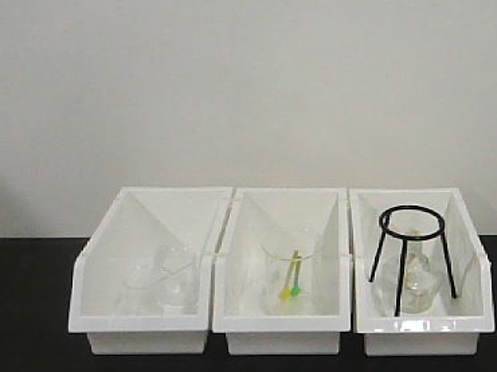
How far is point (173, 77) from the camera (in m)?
0.91
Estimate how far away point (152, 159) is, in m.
0.97
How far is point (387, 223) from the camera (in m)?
0.93
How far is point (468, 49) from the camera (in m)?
0.90
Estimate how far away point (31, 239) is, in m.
1.03
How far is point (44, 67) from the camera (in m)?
0.92
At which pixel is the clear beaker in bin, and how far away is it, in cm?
(289, 288), 85.9 cm
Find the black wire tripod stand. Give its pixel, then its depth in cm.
(384, 228), 93.3 cm
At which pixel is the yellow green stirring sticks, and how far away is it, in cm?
(292, 288), 85.8 cm
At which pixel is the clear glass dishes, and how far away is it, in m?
(168, 285), 0.877 m
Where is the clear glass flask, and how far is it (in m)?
(418, 270), 0.850 m
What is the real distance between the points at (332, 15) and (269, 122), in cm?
17.8
